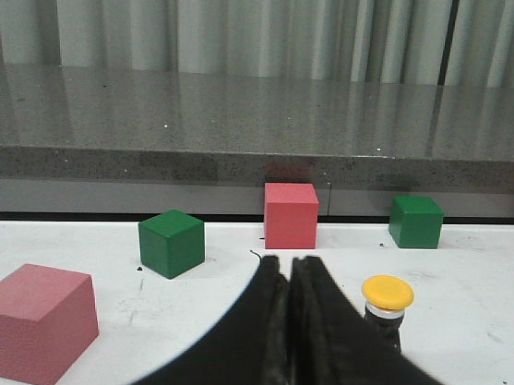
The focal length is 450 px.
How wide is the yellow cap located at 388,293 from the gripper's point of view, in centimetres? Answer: 3.5 centimetres.
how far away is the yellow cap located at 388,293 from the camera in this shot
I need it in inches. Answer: 12.8 inches.
